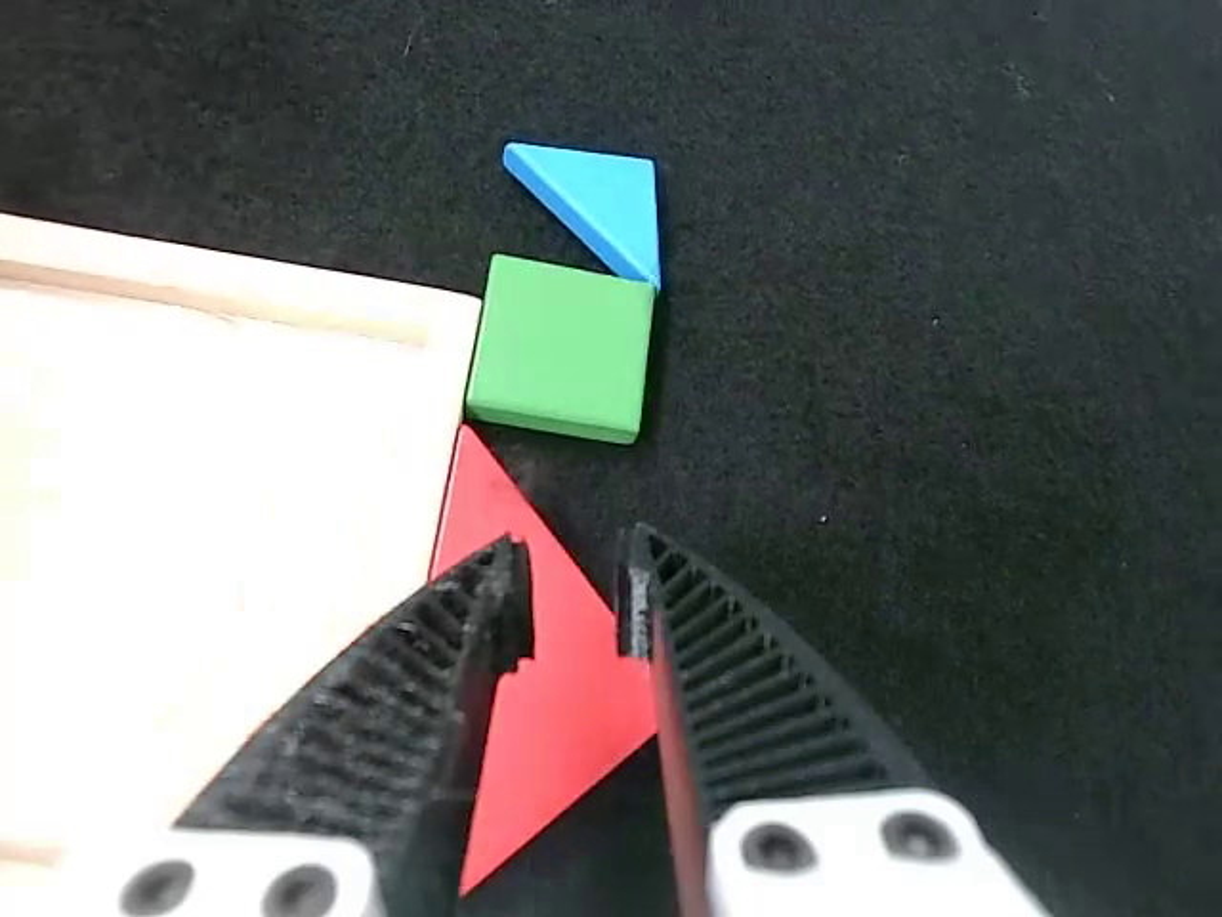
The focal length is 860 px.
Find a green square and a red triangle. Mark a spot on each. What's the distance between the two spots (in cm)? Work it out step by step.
Green square: pixel (562, 348), depth: about 17.7 cm
Red triangle: pixel (575, 707), depth: about 15.9 cm
Offset in the image plane: about 6.8 cm
Depth offset = 17.7 - 15.9 = 1.8 cm
Straight-line distance = sqrt(offset in the image plane^2 + depth offset^2) = sqrt(6.8^2 + 1.8^2) = 7.0 cm
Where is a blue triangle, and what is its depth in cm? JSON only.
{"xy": [600, 191], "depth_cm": 19.2}
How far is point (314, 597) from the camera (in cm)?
16.1
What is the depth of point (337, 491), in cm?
16.8
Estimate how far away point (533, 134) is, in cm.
20.6
